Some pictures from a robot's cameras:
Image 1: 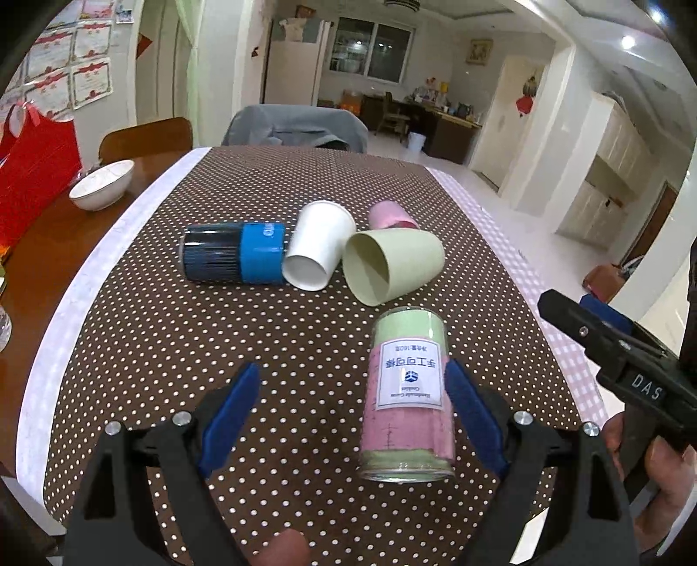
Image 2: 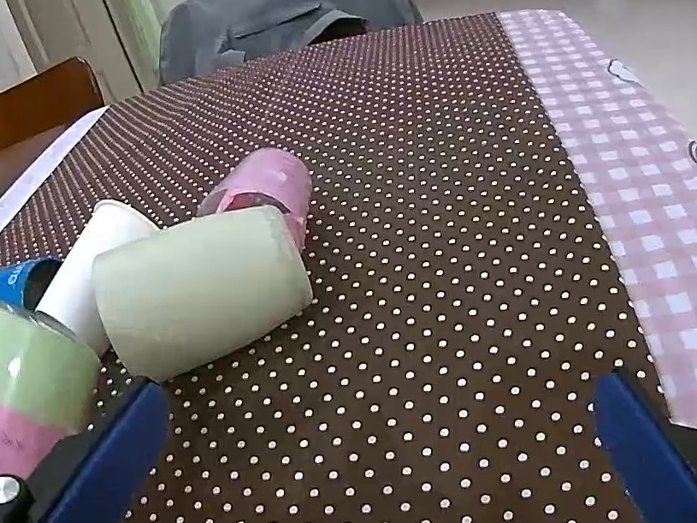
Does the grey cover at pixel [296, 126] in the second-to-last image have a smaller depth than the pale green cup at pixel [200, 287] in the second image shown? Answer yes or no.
no

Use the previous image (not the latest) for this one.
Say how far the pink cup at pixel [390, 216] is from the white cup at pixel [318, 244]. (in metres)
0.123

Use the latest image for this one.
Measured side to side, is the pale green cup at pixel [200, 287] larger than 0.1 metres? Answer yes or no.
no

